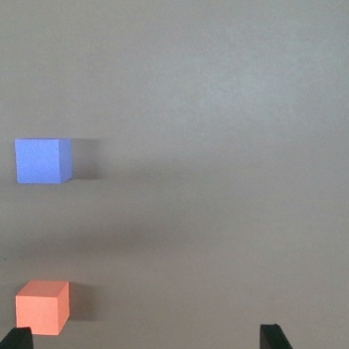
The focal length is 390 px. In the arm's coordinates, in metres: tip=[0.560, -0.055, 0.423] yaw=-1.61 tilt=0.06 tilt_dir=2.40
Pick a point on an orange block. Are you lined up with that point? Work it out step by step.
Orange block: at (42, 307)
Spot straight below the gripper: (174, 186)
Offset right in the image ~ -0.191 m
Offset up in the image ~ -0.170 m
Image right, in the arm's axes = (cos(yaw), sin(yaw)) = (cos(-1.61), sin(-1.61)) = (-0.039, -0.999)
Image up, in the arm's axes = (-sin(yaw), cos(yaw)) = (0.999, -0.039)
Move = offset right * image right + offset up * image up = -0.191 * (-0.039, -0.999) + (-0.170) * (0.999, -0.039) = (-0.162, 0.197) m
Target = tip + move = (0.560, -0.055) + (-0.162, 0.197) = (0.398, 0.142) m
Length of the move = sqrt((-0.162)**2 + 0.197**2) = 0.255 m
Lined up (within 0.02 m)? 0.255 >= 0.02, so no
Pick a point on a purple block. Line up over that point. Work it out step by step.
Purple block: at (42, 160)
Spot straight below the gripper: (174, 186)
Offset right in the image ~ -0.175 m
Offset up in the image ~ 0.045 m
Image right, in the arm's axes = (cos(yaw), sin(yaw)) = (cos(-1.61), sin(-1.61)) = (-0.039, -0.999)
Image up, in the arm's axes = (-sin(yaw), cos(yaw)) = (0.999, -0.039)
Move = offset right * image right + offset up * image up = -0.175 * (-0.039, -0.999) + 0.045 * (0.999, -0.039) = (0.052, 0.173) m
Target = tip + move = (0.560, -0.055) + (0.052, 0.173) = (0.612, 0.118) m
Length of the move = sqrt(0.052**2 + 0.173**2) = 0.181 m
Lined up before the move (within 0.02 m)? 0.181 >= 0.02, so no
